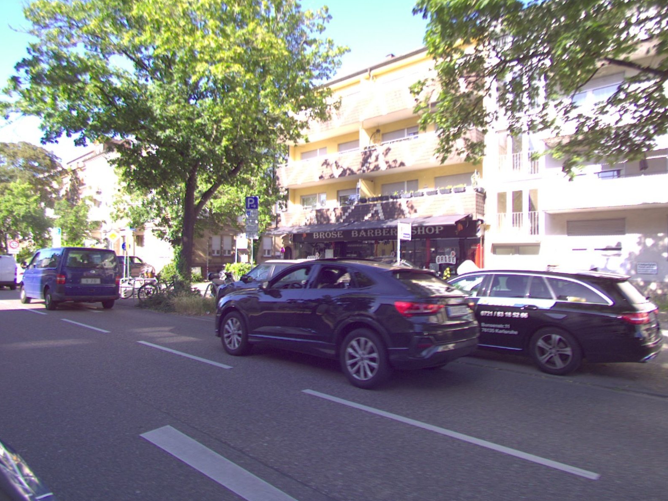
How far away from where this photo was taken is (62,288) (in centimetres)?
1238

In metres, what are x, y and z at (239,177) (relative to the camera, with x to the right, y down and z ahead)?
(-3.64, -2.77, 16.47)

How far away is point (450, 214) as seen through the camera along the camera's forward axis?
18.3m

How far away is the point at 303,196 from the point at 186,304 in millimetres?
15557

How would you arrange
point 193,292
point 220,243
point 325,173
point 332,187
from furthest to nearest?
1. point 220,243
2. point 332,187
3. point 325,173
4. point 193,292

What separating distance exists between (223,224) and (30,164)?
1255 inches

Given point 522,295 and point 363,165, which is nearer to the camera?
point 522,295

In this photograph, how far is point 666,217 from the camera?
14.6 meters

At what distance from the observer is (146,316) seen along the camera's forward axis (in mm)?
12161

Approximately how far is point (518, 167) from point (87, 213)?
40322mm

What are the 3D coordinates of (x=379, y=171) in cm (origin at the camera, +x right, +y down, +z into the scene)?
(242, -407, 2222)

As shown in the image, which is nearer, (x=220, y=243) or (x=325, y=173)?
(x=325, y=173)

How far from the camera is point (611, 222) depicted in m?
15.8

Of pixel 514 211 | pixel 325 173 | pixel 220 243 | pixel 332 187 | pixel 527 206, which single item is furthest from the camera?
pixel 220 243

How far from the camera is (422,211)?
19597mm

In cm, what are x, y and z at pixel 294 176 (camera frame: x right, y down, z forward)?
(-236, -438, 2565)

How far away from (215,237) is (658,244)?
31304mm

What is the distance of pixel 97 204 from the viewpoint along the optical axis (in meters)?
48.6

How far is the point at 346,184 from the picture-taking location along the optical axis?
24.7 meters

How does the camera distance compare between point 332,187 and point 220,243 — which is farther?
point 220,243

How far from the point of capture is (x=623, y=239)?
1550 cm

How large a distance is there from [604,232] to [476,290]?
1419 cm

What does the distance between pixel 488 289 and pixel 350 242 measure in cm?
2030
